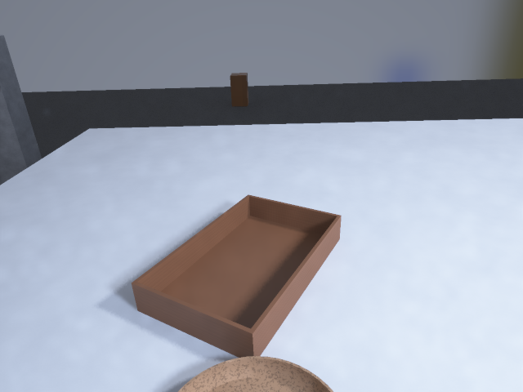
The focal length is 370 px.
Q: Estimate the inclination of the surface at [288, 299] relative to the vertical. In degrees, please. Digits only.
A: 0
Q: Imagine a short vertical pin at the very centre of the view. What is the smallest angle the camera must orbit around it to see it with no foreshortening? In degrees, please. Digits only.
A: 26
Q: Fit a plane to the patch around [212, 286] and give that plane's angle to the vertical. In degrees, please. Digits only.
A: 90
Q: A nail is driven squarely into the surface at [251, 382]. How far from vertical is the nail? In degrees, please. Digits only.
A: 0
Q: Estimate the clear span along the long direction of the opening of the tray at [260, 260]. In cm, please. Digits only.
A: 16
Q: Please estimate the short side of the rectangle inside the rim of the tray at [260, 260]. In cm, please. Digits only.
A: 10
